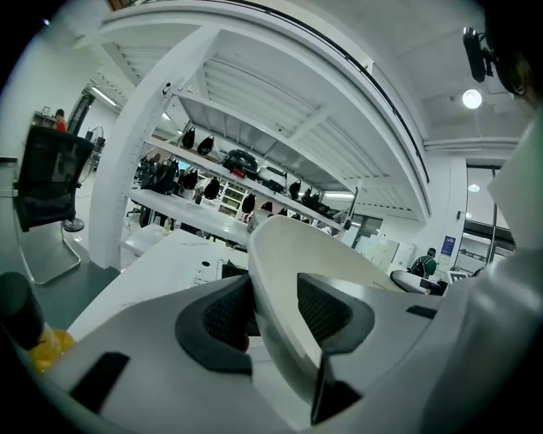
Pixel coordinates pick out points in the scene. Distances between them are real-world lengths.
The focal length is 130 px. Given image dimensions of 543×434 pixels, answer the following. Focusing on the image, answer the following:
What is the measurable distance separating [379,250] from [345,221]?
3.251m

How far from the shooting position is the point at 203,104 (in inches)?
27.89

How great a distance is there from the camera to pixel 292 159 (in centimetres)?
125.1

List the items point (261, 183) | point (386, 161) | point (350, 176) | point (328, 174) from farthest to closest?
point (350, 176)
point (386, 161)
point (328, 174)
point (261, 183)

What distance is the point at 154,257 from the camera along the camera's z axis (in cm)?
32.2

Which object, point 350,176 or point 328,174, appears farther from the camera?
point 350,176

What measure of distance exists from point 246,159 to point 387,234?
4.670m

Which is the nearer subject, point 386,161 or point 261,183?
point 261,183

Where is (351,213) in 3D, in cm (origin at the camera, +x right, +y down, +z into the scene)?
(83.5, -3.8, 123.2)

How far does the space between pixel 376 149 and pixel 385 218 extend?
10.164 feet

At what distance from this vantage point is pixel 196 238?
594 mm

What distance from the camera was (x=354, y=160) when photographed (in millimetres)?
2237

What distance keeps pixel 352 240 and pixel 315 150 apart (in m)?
3.817

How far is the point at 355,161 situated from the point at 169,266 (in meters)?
3.115

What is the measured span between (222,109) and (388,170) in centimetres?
291.5

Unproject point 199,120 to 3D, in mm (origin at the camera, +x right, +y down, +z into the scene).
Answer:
(-749, -997, 1051)

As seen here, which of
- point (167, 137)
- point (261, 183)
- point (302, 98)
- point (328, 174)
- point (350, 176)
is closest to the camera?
point (261, 183)

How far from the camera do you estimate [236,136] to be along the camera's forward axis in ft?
3.929

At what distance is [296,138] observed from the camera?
2113mm

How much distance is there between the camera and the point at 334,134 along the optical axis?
1.838 meters

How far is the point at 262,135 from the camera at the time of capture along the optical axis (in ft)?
3.312

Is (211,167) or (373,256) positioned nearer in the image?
(211,167)

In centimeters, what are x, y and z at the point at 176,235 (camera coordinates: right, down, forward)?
(-44.3, 8.8, 52.4)
